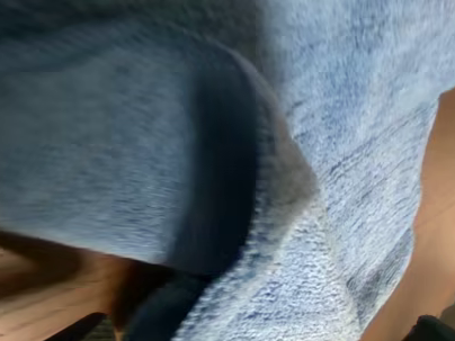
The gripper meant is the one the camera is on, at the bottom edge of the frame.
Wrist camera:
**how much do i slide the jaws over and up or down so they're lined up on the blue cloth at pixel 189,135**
Left by 1.8 cm, up by 4.5 cm

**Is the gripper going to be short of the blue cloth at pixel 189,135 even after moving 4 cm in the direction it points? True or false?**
False

